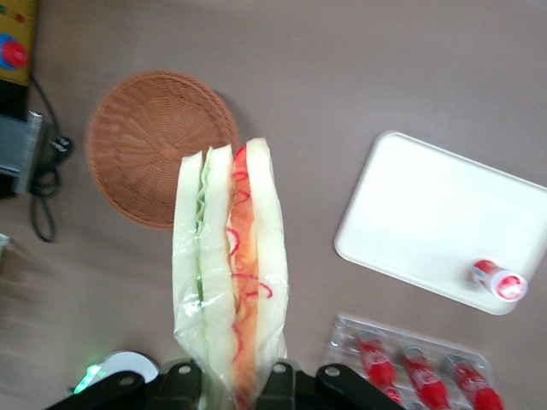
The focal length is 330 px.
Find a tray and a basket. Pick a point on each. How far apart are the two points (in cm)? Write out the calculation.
Tray: at (432, 211), depth ≈ 63.9 cm
Basket: at (160, 117), depth ≈ 63.5 cm
Offset in the image plane ≈ 55.4 cm
Depth offset = 63.9 - 63.5 = 0.4 cm
Straight-line distance = sqrt(offset in the image plane^2 + depth offset^2) = sqrt(55.4^2 + 0.4^2) = 55.4 cm
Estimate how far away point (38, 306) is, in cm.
73.7
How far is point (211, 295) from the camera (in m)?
0.129
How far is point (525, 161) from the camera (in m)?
0.613
